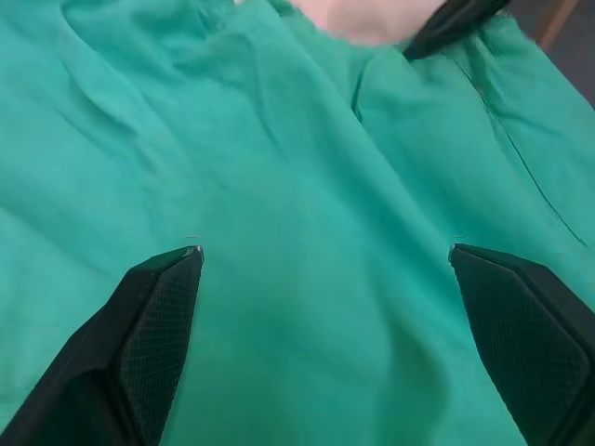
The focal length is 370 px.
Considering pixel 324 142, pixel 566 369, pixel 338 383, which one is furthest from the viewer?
pixel 324 142

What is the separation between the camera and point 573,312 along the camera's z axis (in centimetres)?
6.5

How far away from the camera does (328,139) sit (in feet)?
0.524

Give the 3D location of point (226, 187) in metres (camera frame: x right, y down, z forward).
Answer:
(-0.030, -0.016, 0.154)

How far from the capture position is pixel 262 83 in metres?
0.173

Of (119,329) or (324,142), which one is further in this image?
(324,142)

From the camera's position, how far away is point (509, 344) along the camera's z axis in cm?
7.7

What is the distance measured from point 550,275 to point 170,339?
81mm

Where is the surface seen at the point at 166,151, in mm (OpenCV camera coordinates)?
(-57, -32, 159)

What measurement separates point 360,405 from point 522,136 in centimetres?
14.7

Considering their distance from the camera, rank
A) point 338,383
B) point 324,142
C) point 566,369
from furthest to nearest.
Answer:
point 324,142 > point 338,383 > point 566,369

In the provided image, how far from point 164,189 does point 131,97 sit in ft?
0.178

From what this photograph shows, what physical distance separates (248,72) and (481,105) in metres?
0.117

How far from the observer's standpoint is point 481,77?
0.648ft

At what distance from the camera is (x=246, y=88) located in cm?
17.5

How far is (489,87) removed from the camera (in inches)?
7.64

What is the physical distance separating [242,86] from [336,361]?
131 millimetres

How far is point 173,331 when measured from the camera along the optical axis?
0.265ft

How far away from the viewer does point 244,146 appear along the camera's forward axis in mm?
165

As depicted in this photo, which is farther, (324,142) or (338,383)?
(324,142)

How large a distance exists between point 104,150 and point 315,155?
0.298 ft

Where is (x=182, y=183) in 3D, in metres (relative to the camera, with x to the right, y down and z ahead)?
(-0.048, -0.017, 0.154)

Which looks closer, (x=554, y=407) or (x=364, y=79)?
(x=554, y=407)
